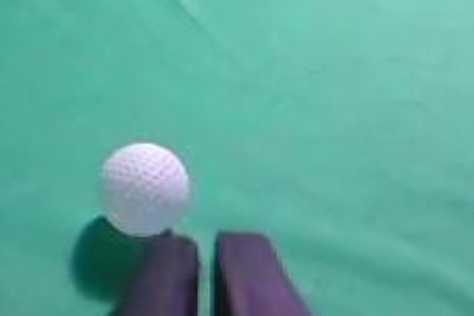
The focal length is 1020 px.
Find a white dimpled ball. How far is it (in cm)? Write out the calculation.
Position in the image: (144, 177)
Edge pixels: (146, 144), (146, 235)
Size in pixels = 235 - 144 = 91 px
Real size ≈ 3.9 cm
Depth = focal length · real size / size in pixels = 1020 · 3.9 / 91 = 43.7 cm
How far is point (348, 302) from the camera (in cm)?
42.8
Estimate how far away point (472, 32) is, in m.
0.59
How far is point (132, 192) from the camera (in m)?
0.43
